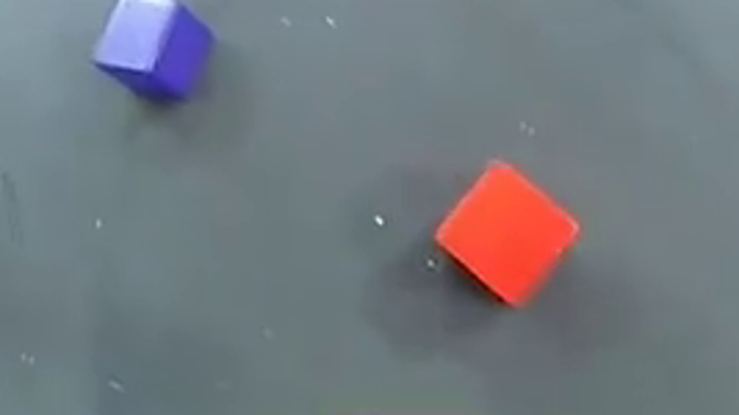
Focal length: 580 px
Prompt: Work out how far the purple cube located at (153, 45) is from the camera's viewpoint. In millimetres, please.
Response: ~190 millimetres

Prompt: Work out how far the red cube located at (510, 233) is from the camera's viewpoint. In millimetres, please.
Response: ~162 millimetres

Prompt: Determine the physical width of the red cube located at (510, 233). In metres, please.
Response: ~0.033 metres

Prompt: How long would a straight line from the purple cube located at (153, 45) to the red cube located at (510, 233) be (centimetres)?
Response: ~14.1 centimetres

